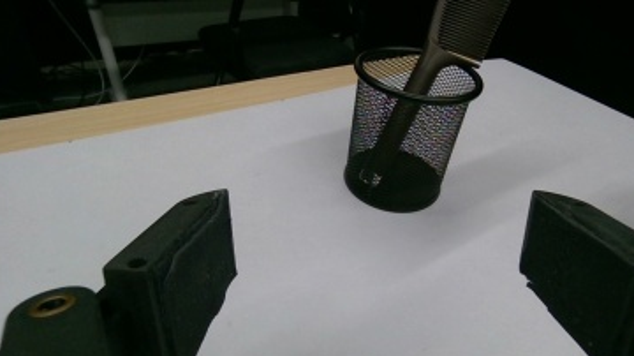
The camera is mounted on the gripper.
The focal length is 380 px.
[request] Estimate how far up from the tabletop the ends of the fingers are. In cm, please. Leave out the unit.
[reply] 12.4
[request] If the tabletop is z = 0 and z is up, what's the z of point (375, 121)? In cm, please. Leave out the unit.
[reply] 7.1
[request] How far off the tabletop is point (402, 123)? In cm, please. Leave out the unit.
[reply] 7.6
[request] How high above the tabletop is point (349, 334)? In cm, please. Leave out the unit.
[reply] 0.0
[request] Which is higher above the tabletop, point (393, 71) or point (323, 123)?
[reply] point (393, 71)
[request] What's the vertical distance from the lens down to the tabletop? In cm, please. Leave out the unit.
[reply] 19.9
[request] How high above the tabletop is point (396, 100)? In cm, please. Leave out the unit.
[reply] 9.1
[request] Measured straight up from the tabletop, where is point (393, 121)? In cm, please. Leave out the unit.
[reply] 7.6
